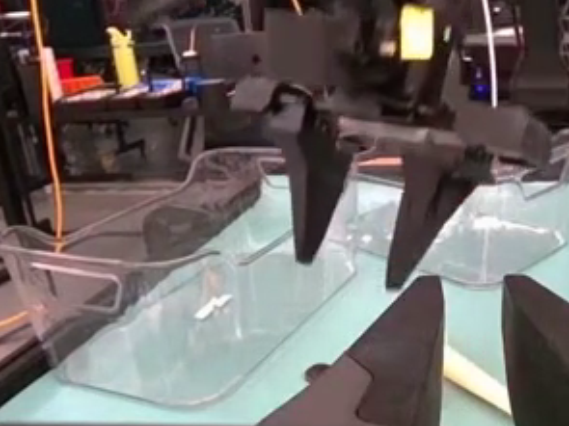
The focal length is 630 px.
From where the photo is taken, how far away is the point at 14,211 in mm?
2957

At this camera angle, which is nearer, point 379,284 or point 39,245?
point 39,245

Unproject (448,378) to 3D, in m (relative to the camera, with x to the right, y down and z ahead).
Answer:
(0.109, 0.111, 0.406)

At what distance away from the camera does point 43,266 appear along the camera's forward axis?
42.4cm

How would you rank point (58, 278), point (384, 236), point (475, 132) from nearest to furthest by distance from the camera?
point (475, 132) → point (58, 278) → point (384, 236)

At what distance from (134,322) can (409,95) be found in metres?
0.228

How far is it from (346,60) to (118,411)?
0.277m

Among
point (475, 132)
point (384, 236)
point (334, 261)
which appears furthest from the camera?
point (384, 236)

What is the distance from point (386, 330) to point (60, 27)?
13.473ft

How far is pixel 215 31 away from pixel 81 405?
243.9 centimetres

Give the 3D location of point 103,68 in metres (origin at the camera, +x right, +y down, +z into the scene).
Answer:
(-0.728, -0.603, 2.765)

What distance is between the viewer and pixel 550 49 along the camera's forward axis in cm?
62.1

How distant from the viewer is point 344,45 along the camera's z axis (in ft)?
0.934

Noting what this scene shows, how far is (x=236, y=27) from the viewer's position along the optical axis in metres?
2.791

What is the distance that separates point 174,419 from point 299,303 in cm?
12.8

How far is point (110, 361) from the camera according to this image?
0.440 meters

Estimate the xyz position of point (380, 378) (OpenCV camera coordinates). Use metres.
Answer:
(0.011, 0.018, 0.068)

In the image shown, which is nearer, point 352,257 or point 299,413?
point 299,413

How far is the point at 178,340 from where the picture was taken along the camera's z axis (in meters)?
0.416

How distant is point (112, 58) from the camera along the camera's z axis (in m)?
2.659

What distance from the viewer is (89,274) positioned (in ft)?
1.331

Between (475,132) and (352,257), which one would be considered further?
(352,257)

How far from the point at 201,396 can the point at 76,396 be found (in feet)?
0.286
